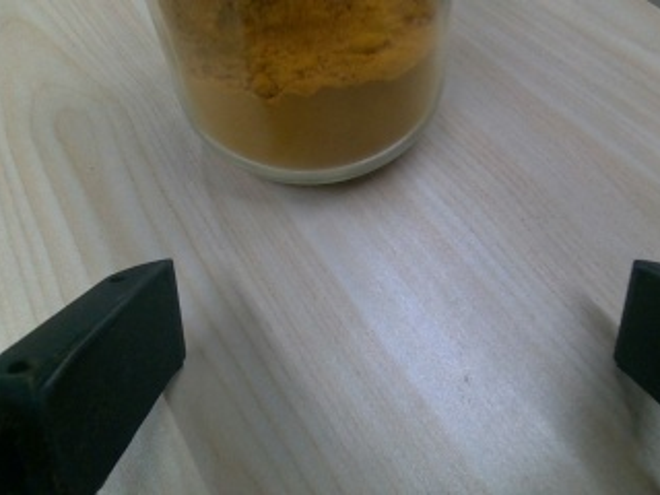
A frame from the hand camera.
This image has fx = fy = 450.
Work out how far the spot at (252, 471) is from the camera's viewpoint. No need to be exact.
~4 inches
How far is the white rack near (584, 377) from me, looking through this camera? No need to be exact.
Not in frame
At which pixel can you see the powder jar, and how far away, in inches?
(304, 83), 5 inches
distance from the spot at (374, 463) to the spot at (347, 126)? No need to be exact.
~4 inches
